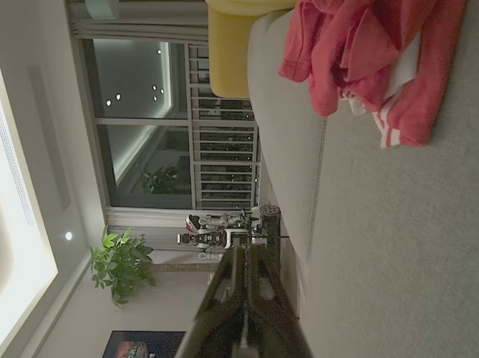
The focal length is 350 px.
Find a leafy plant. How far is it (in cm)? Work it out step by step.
Location: (121, 260)
Opposite edges: (95, 282), (149, 247)
Size in the image = sqrt((149 - 95)**2 + (282 - 247)**2) = 64 px
Actual size ~ 68.4 cm
Distance = focal length * actual size / size in the image = 350 * 68.4 / 64 = 374.1 cm
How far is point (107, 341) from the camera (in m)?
3.264
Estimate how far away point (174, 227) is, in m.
4.392
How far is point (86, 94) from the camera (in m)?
3.664
